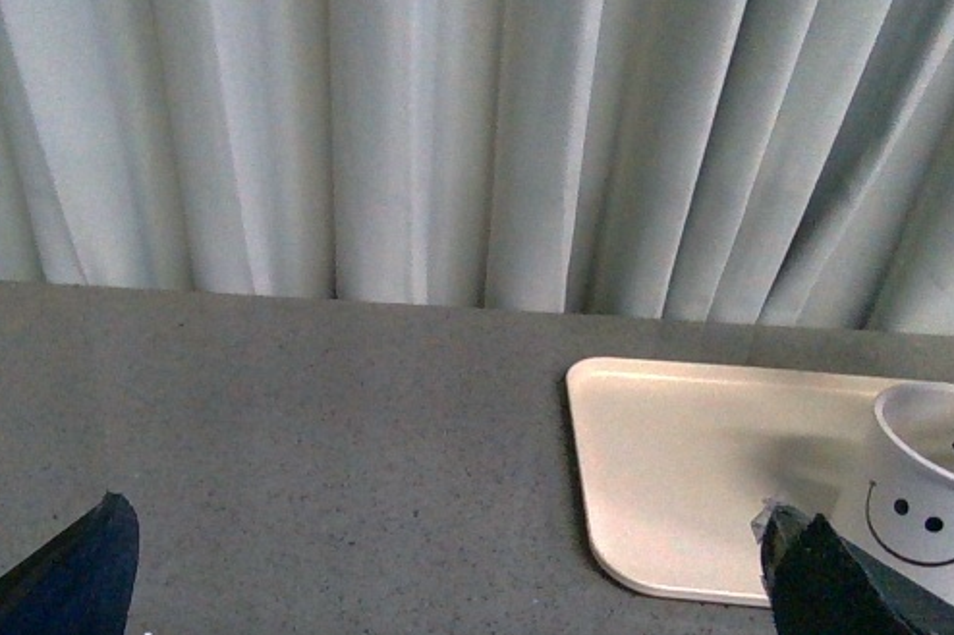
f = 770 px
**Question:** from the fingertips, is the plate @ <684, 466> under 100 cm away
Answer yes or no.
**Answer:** Yes.

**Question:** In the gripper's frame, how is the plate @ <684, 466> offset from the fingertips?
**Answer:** Right: 18.9 cm, down: 23.2 cm and forward: 31.2 cm.

